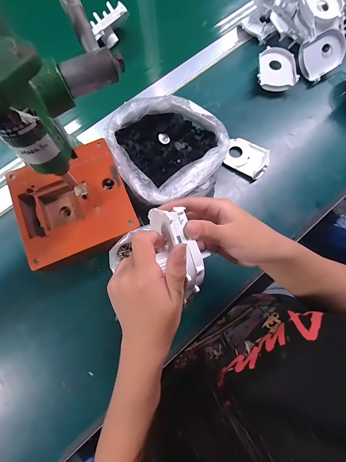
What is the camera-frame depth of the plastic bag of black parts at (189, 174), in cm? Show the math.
Edge pixels: (105, 139), (229, 139)
Real size parallel to the image plane ≈ 20.4 cm
Size in the image = 229 − 105 = 124 px
Focal length ≈ 250 px
Distance = focal length × real size ÷ size in the image = 250 × 20.4 ÷ 124 = 41.1 cm
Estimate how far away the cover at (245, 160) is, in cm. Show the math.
Edge pixels: (228, 149), (267, 166)
Real size parallel to the image plane ≈ 7.4 cm
Size in the image = √((267 − 228)² + (166 − 149)²) = 43 px
Distance = focal length × real size ÷ size in the image = 250 × 7.4 ÷ 43 = 43.0 cm
